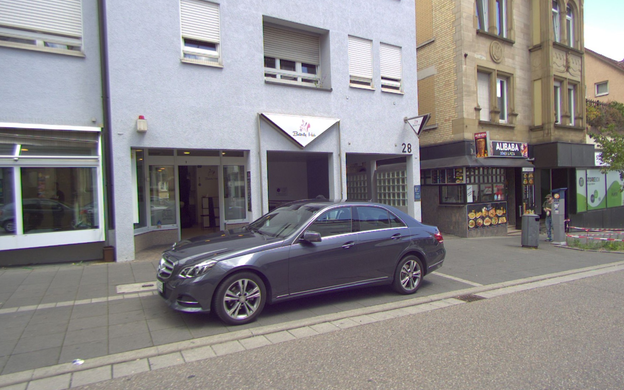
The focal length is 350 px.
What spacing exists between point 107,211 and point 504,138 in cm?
1470

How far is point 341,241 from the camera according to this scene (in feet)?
16.4

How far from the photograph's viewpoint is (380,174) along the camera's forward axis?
13464 millimetres

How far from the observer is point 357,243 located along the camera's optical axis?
509 cm

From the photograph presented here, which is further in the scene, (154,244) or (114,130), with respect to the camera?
(154,244)

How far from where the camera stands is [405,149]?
11.5m

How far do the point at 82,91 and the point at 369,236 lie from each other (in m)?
6.78

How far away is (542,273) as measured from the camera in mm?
7363

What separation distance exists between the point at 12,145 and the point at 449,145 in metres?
13.1

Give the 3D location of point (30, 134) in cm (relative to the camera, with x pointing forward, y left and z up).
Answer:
(691, 564, 117)

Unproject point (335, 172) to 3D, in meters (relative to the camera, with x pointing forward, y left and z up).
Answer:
(10.15, -0.67, 0.64)

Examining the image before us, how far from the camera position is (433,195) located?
14.3m

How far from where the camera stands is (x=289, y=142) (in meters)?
9.38

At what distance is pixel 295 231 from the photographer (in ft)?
15.2

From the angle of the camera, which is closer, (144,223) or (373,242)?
(373,242)

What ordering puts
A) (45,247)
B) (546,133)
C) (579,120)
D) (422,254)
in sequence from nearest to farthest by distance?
(422,254) < (45,247) < (546,133) < (579,120)

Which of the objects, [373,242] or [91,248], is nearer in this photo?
[373,242]

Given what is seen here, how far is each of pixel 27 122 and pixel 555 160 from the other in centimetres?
1793

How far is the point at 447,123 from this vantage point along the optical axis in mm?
13602

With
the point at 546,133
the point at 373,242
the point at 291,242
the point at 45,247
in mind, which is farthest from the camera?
the point at 546,133

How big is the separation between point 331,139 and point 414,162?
11.2ft

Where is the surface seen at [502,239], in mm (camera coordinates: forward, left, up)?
(12081, -6613, -1496)

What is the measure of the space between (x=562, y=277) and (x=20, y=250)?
1097cm
